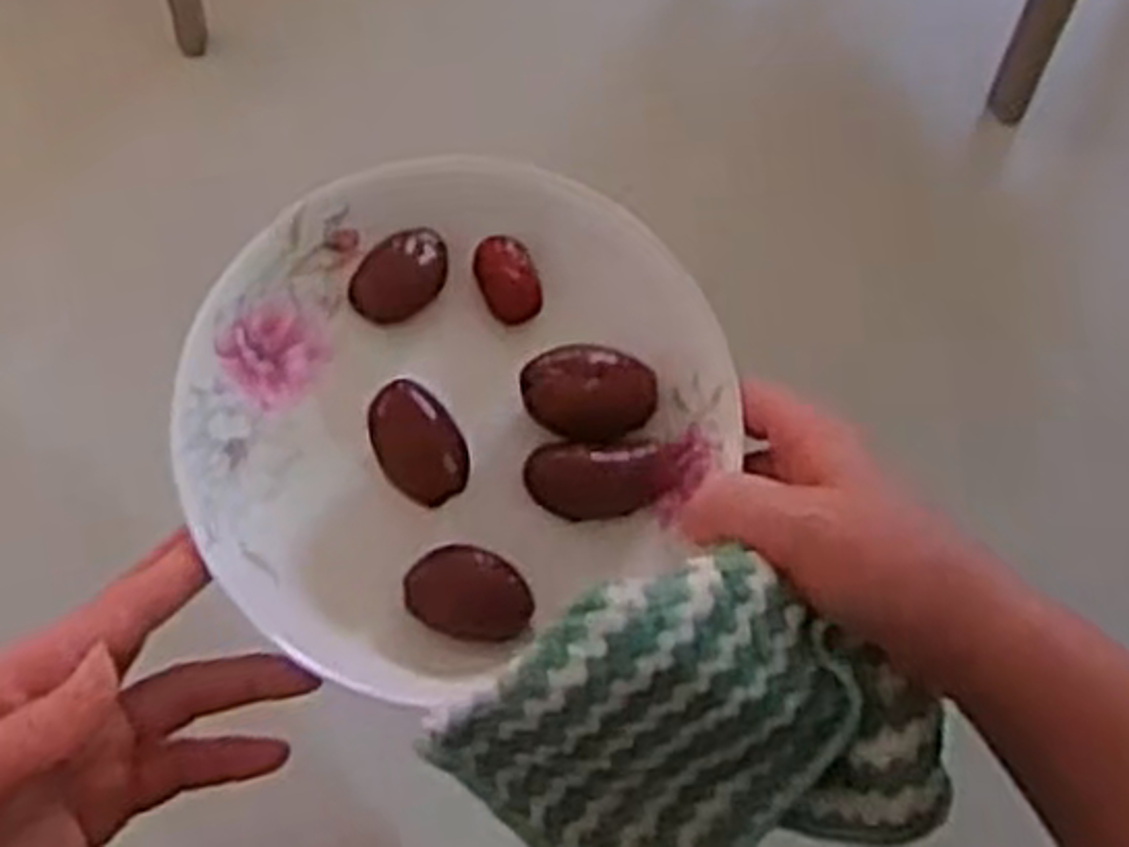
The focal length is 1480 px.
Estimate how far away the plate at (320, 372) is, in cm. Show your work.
Edges: (209, 572), (668, 248)
Physical span ≈ 18.1 cm
Span in the image = √((668 - 209)² + (572 - 248)²) = 562 px
Depth = focal length × physical span / span in the image = 1480 × 18.1 / 562 = 47.7 cm
